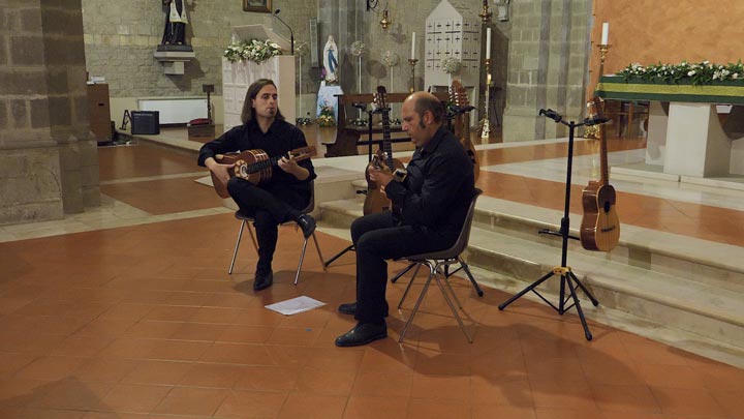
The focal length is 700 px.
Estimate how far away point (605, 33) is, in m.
9.562
